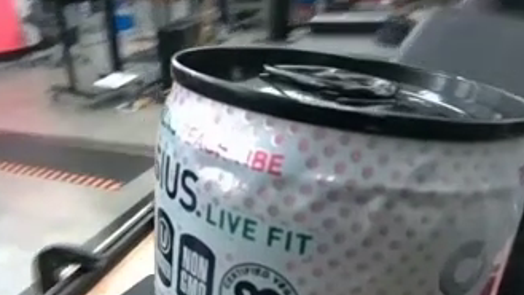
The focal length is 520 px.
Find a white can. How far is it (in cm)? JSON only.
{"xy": [340, 209], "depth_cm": 5.7}
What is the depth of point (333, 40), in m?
1.00
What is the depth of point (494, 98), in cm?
7.9
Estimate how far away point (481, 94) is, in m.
0.08
